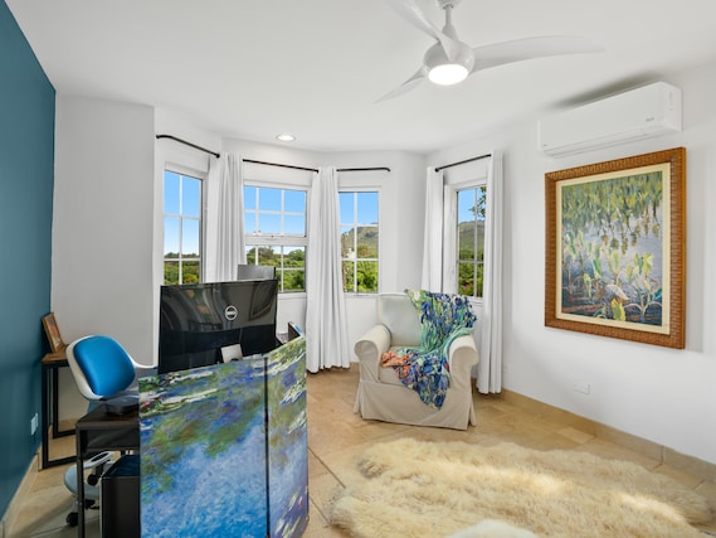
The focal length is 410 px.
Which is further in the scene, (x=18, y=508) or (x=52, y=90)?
(x=52, y=90)

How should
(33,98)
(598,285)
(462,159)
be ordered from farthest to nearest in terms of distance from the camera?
(462,159), (598,285), (33,98)

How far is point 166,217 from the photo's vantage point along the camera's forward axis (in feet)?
11.9

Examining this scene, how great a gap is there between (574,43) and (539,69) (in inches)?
35.1

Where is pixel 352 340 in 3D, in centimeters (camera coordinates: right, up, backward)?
(-6, -85, -481)

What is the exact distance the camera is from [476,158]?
393 cm

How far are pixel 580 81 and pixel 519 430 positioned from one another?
257 cm

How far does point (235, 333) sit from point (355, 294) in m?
3.18

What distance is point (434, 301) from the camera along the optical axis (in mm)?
3670

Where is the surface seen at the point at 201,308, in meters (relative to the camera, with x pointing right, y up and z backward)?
(-0.60, -0.15, -1.56)

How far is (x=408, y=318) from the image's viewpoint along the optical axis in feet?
12.7

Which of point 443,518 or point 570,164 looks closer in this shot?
point 443,518

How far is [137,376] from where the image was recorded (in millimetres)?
2339

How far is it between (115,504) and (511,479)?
2.04 metres

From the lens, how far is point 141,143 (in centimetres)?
323

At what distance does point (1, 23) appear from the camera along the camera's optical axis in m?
1.94

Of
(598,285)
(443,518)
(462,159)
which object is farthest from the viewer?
(462,159)

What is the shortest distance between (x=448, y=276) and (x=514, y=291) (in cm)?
84

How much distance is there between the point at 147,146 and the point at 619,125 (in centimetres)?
347

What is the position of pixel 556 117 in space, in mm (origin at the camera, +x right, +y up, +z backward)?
(1514, 1149, -3067)

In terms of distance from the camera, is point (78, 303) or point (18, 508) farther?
point (78, 303)

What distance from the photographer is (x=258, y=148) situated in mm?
4297

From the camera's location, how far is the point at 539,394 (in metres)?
3.46
